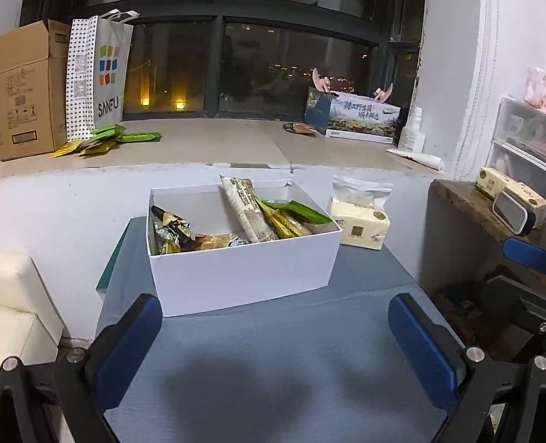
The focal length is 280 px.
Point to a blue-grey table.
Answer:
(273, 398)

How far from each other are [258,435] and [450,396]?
0.275 meters

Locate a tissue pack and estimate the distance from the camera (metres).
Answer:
[361,221], 0.560 metres

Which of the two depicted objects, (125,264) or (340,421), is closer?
(340,421)

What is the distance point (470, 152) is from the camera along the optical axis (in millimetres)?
714

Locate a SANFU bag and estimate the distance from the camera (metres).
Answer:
(101, 80), 0.682 metres

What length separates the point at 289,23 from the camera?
34.92 inches

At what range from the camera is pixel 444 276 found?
3.460 feet

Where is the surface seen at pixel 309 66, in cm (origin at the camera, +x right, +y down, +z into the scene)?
(15.4, -64.9, 102.5)

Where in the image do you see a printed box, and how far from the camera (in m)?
[356,118], 0.919 m

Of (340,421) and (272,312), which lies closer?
(340,421)

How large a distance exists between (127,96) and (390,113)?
1048mm

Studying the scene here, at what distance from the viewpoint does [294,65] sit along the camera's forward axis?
1010mm

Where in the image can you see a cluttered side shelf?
(520, 215)

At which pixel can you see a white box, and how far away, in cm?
[237,273], 38.1 cm

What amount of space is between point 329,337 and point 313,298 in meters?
0.081

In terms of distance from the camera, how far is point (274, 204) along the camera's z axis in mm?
482

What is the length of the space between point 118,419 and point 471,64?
1.140 m

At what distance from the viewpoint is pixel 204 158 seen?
2.006 feet

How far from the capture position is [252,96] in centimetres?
105.0

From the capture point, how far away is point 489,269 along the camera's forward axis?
108.5 centimetres

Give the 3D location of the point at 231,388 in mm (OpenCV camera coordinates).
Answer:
(-52, 209, 299)

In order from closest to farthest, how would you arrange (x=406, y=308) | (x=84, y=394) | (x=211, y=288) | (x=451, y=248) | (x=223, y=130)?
(x=84, y=394), (x=406, y=308), (x=211, y=288), (x=223, y=130), (x=451, y=248)
